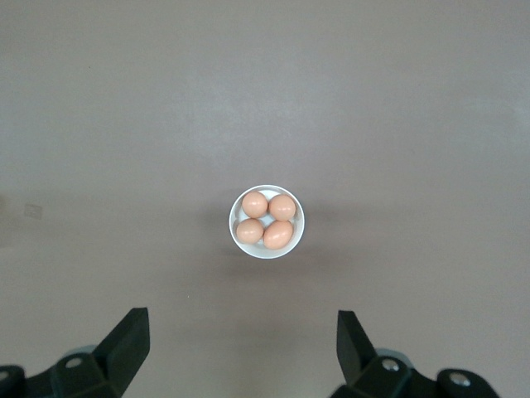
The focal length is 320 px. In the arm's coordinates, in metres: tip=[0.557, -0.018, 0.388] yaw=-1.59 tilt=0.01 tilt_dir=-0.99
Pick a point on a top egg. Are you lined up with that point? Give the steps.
Top egg: at (254, 203)
Where the gripper would land: (255, 214)
Gap right in the picture ≈ -0.001 m
Gap up in the picture ≈ 0.018 m
Picture right, in the arm's axes = (cos(yaw), sin(yaw)) = (cos(-1.59), sin(-1.59)) = (-0.019, -1.000)
Picture up, in the arm's axes = (-sin(yaw), cos(yaw)) = (1.000, -0.019)
Move = gap right × picture right + gap up × picture up = -0.001 × (-0.019, -1.000) + 0.018 × (1.000, -0.019) = (0.018, 0.001) m
Goal = tip + move = (0.557, -0.018) + (0.018, 0.001) = (0.575, -0.017) m
Distance to move = √(0.018² + 0.001²) = 0.018 m
Lined up (within 0.02 m)? 0.018 < 0.02, so yes
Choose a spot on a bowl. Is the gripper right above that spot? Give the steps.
Bowl: at (257, 250)
Where the gripper would land: (255, 214)
Gap right in the picture ≈ 0.001 m
Gap up in the picture ≈ -0.061 m
Picture right, in the arm's axes = (cos(yaw), sin(yaw)) = (cos(-1.59), sin(-1.59)) = (-0.019, -1.000)
Picture up, in the arm's axes = (-sin(yaw), cos(yaw)) = (1.000, -0.019)
Move = gap right × picture right + gap up × picture up = 0.001 × (-0.019, -1.000) + (-0.061) × (1.000, -0.019) = (-0.061, 0.000) m
Goal = tip + move = (0.557, -0.018) + (-0.061, 0.000) = (0.496, -0.018) m
Distance to move = √((-0.061)² + 0.000²) = 0.061 m
Lined up (within 0.02 m)? 0.061 ≥ 0.02, so no
